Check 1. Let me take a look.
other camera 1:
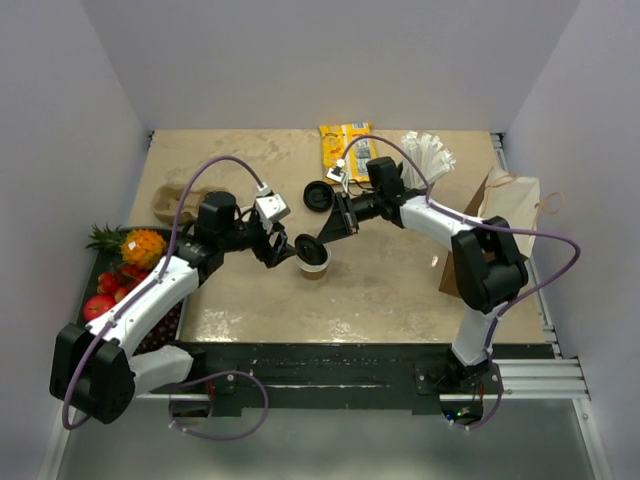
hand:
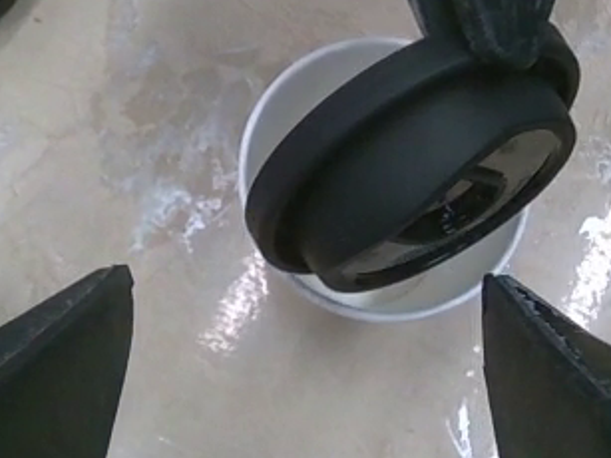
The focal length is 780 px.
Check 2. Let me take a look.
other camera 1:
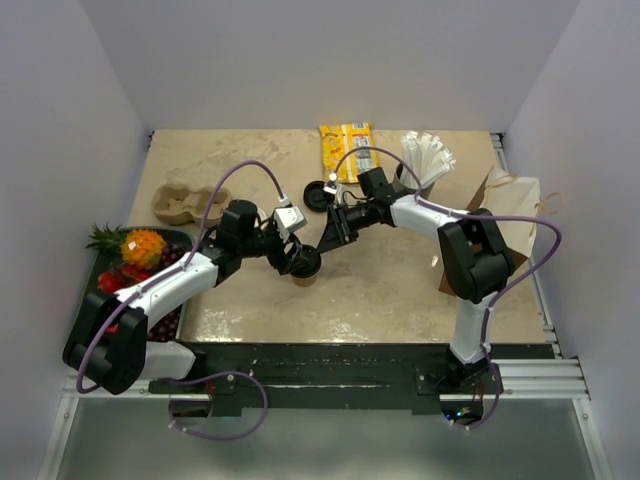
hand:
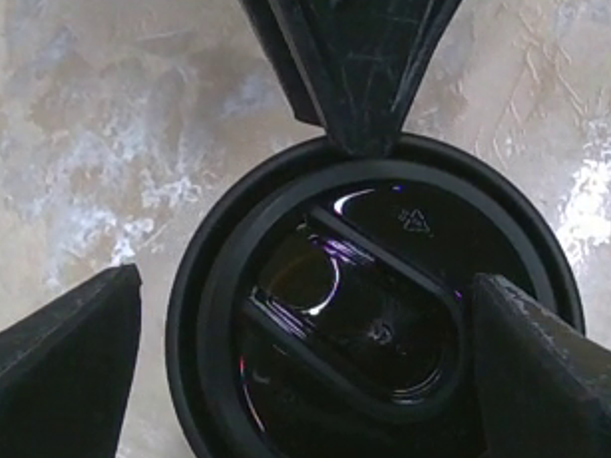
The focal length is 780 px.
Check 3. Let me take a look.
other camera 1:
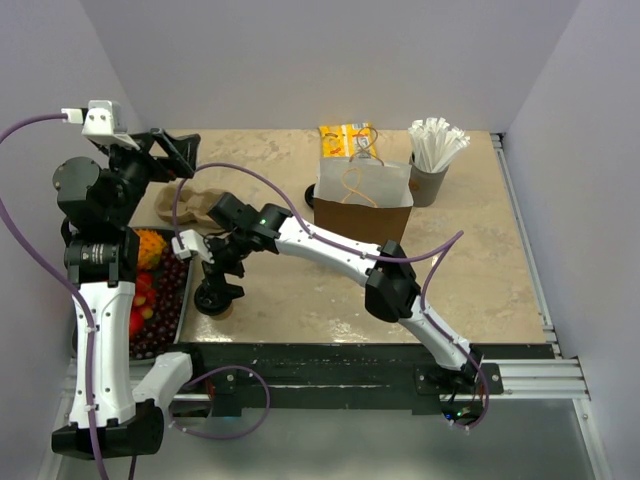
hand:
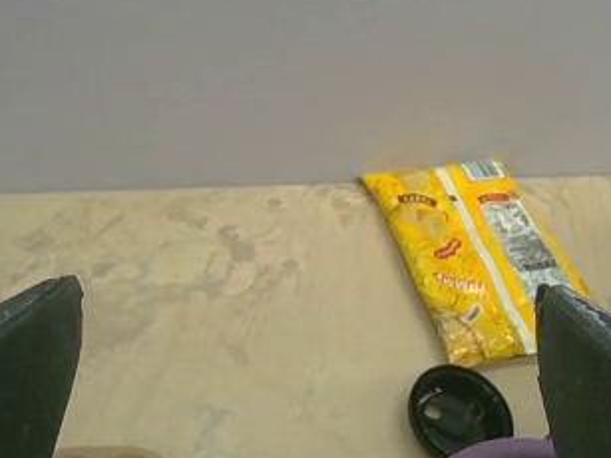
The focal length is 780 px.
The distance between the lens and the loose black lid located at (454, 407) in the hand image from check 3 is 652mm.
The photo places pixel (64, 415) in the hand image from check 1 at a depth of 117mm.
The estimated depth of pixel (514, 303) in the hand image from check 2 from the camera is 129mm.
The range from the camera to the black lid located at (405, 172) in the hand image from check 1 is 151mm.
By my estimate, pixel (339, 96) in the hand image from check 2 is 152mm from the camera.
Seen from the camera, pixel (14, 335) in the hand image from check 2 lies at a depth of 114mm.
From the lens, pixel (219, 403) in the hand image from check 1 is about 307mm away.
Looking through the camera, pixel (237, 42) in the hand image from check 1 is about 338mm away.
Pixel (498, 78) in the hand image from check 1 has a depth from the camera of 154mm.
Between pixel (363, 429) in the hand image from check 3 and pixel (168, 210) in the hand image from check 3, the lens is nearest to pixel (363, 429) in the hand image from check 3.
